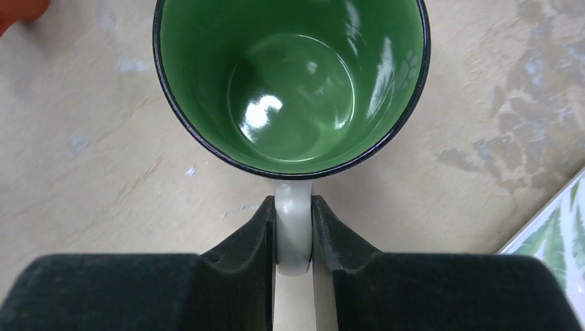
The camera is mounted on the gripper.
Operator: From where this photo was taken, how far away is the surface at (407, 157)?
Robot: Looks like 8.6 inches.
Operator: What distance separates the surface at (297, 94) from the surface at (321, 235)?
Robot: Estimated: 4.0 inches.
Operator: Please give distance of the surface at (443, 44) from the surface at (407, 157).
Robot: Best guess: 3.4 inches.
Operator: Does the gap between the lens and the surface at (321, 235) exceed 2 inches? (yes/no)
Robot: yes
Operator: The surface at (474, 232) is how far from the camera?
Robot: Its depth is about 8.7 inches.
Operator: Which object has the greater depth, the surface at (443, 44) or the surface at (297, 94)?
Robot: I'd go with the surface at (443, 44).
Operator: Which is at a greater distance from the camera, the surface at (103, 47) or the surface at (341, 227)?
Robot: The surface at (103, 47) is more distant.
